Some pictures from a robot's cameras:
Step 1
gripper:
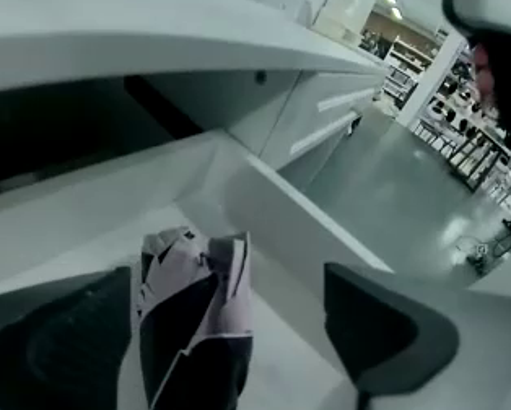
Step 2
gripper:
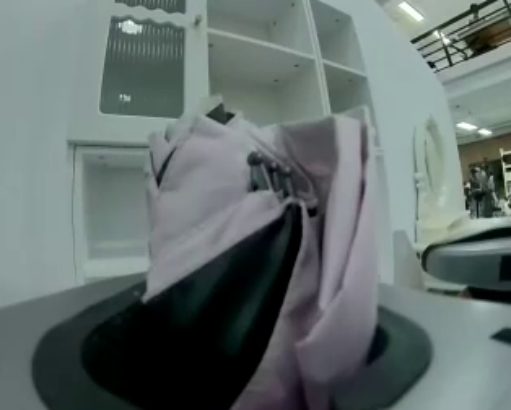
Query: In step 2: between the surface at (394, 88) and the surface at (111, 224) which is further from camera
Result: the surface at (394, 88)
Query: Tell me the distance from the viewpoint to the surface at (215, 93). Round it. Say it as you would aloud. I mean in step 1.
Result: eleven inches
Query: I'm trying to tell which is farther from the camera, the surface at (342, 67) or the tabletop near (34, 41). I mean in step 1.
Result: the surface at (342, 67)
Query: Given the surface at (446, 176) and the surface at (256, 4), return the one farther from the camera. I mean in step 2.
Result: the surface at (446, 176)
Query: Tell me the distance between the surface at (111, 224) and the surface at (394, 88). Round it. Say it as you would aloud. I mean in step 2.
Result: sixty-five inches
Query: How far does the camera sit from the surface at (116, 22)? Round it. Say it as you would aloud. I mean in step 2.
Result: fifteen inches
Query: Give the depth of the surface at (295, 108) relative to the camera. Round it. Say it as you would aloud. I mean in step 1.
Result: ten inches
